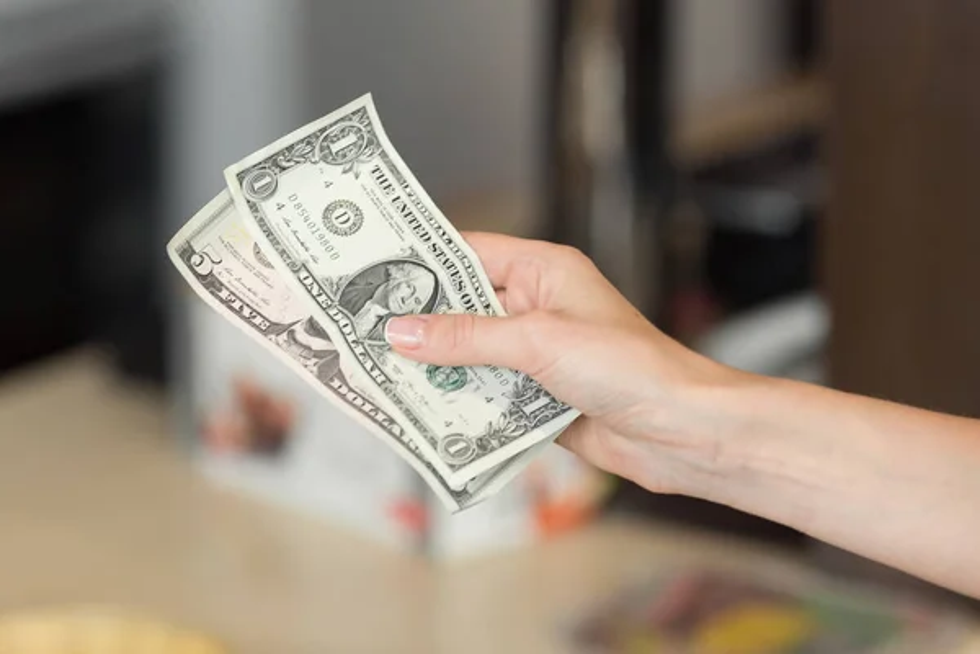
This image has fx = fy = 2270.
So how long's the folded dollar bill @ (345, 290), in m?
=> 0.160 meters
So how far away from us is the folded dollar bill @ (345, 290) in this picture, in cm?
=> 87.9 centimeters
